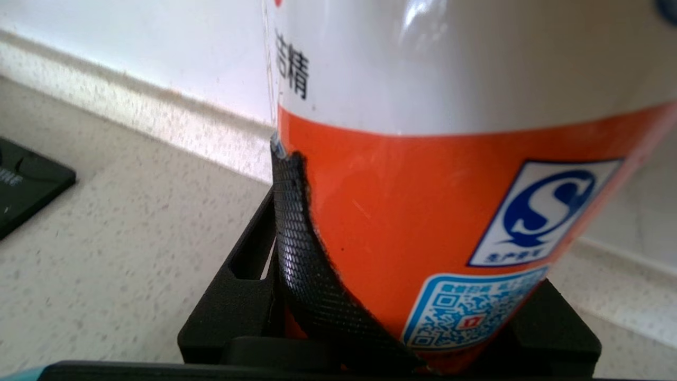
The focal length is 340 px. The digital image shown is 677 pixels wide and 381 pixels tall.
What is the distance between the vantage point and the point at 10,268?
0.637 ft

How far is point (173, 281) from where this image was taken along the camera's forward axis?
7.89 inches

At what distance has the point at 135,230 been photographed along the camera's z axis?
0.722 ft

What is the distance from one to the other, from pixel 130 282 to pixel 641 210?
280 mm

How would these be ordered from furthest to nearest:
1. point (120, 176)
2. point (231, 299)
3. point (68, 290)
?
point (120, 176) > point (68, 290) > point (231, 299)

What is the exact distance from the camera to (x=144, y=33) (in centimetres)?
22.9

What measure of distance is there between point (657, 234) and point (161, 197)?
30.0cm

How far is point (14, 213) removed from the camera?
0.693 ft

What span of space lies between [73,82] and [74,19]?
0.169 ft

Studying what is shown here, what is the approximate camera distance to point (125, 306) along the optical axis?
0.614ft

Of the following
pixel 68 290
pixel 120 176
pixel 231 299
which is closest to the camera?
pixel 231 299

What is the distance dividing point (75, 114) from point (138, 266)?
0.577 ft

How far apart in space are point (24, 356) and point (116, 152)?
0.151 metres

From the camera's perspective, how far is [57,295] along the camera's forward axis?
187 millimetres

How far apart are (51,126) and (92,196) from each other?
0.315ft

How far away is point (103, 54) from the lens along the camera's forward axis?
255mm

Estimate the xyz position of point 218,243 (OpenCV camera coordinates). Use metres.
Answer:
(-0.078, 0.031, 0.221)

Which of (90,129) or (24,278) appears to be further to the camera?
(90,129)

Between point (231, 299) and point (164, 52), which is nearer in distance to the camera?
point (231, 299)

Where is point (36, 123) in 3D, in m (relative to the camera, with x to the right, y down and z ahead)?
(-0.247, -0.058, 0.277)

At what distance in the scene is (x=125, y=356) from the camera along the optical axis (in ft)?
0.567

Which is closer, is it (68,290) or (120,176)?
(68,290)

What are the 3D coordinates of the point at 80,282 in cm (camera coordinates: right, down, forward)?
(-14.8, 5.0, 19.3)
